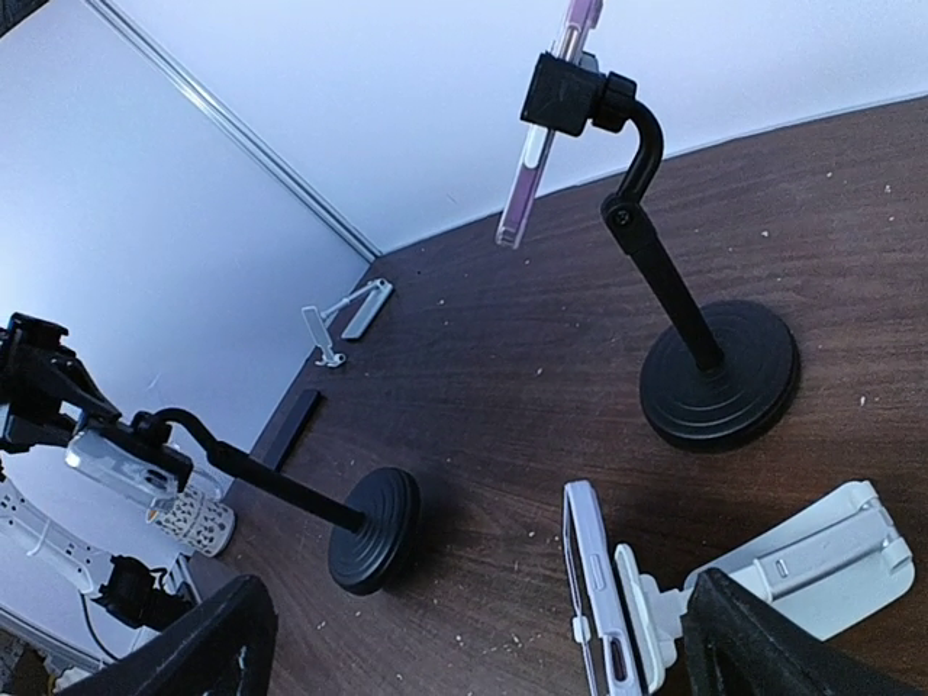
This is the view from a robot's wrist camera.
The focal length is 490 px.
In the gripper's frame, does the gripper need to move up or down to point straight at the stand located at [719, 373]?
down
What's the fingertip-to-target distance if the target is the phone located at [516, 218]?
15.7 cm
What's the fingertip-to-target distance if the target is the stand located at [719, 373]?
24.3 cm
